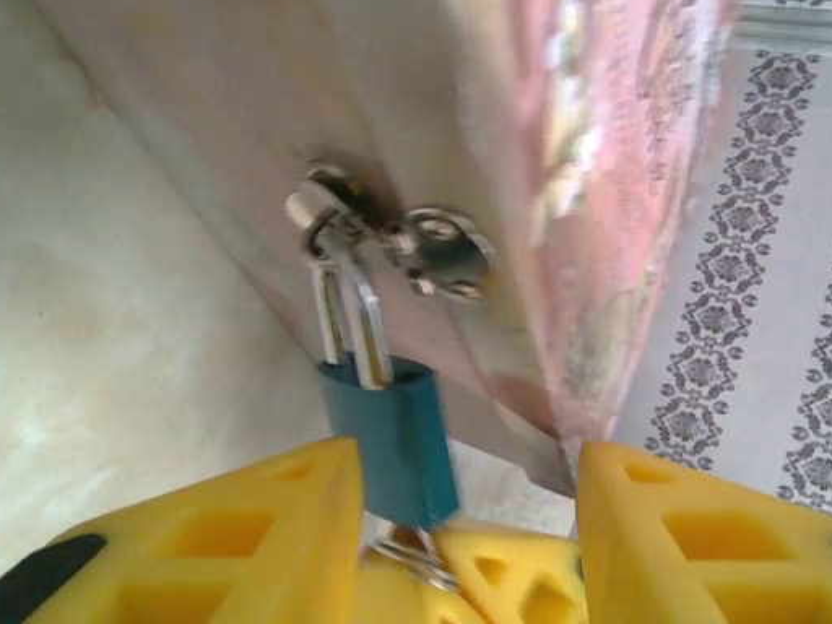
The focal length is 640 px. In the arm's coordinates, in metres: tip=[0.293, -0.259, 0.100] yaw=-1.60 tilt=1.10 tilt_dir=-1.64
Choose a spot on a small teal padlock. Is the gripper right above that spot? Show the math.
Small teal padlock: pixel (385, 429)
Where the gripper would land: (417, 451)
Error right in the picture ≈ -0.001 m
Error up in the picture ≈ 0.004 m
Picture right, in the arm's axes = (cos(yaw), sin(yaw)) = (cos(-1.60), sin(-1.60)) = (-0.029, -1.000)
Picture up, in the arm's axes = (-sin(yaw), cos(yaw)) = (1.000, -0.029)
Move = error right × picture right + error up × picture up = -0.001 × (-0.029, -1.000) + 0.004 × (1.000, -0.029) = (0.004, 0.001) m
New position = tip + move = (0.293, -0.259) + (0.004, 0.001) = (0.297, -0.258) m
Distance to move = √(0.004² + 0.001²) = 0.004 m
Lined up (within 0.02 m)? 0.004 < 0.02, so yes
